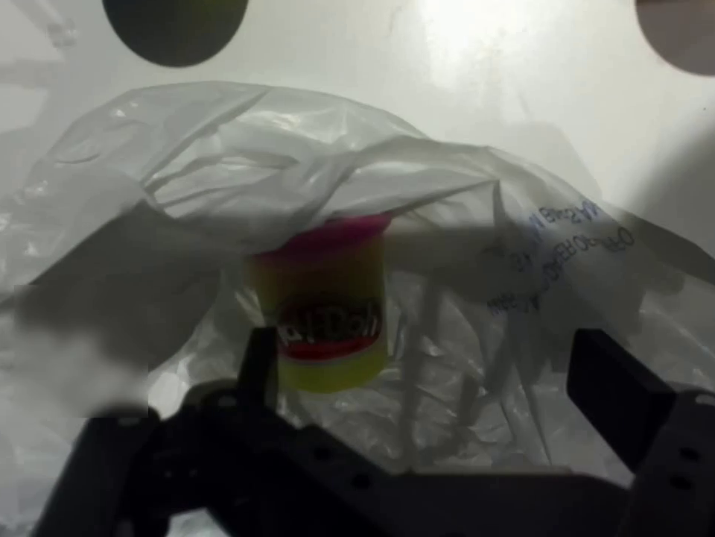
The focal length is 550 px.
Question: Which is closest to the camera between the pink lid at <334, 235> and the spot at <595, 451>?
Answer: pink lid at <334, 235>

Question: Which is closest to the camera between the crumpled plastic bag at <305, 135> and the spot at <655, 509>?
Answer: spot at <655, 509>

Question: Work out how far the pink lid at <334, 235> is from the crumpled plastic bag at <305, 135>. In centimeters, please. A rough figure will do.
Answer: 3

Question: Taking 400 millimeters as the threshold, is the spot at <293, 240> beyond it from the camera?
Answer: No.

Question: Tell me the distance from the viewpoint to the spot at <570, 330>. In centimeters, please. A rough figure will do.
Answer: 17

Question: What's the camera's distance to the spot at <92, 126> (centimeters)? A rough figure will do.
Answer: 17

